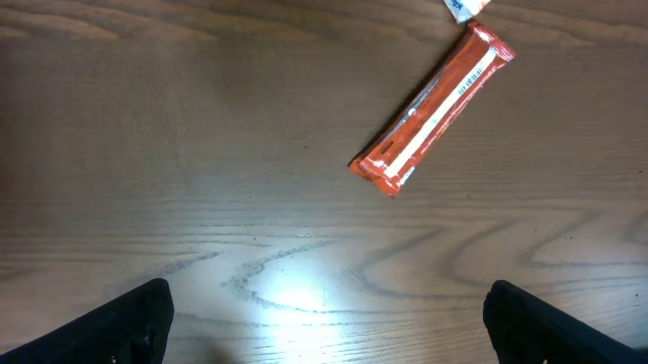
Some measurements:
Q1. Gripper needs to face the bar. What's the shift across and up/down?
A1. Aligning the claw with the bar in the tool frame takes 9.6 cm right and 0.1 cm up.

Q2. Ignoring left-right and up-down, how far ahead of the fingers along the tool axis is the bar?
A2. Measured along the approach axis, the fingertips are short of the bar by 22.4 cm.

